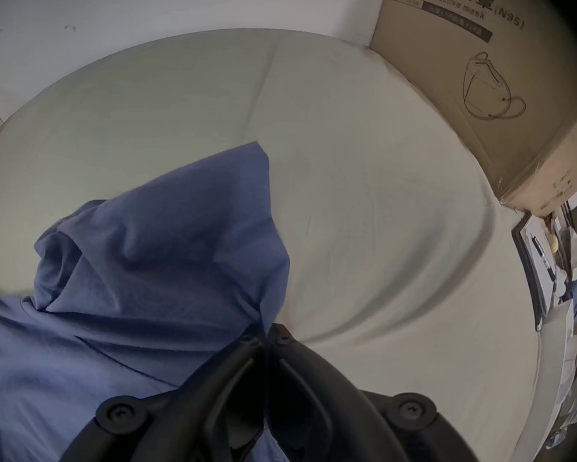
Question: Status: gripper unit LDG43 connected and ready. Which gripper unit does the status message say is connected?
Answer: Unit LDG43

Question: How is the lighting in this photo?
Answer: The lighting is rather dim and soft, with darker corners.

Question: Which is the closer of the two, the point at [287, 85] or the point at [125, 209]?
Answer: the point at [125, 209]

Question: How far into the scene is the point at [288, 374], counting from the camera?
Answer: 0.067 metres

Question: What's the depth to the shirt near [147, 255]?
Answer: 0.107 metres

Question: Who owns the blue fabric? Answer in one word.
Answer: Unknown

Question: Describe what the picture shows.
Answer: A black gripper holds up part of a blue cloth over a rounded, pale fabric-covered surface, with a cardboard box and some clutter at the right.

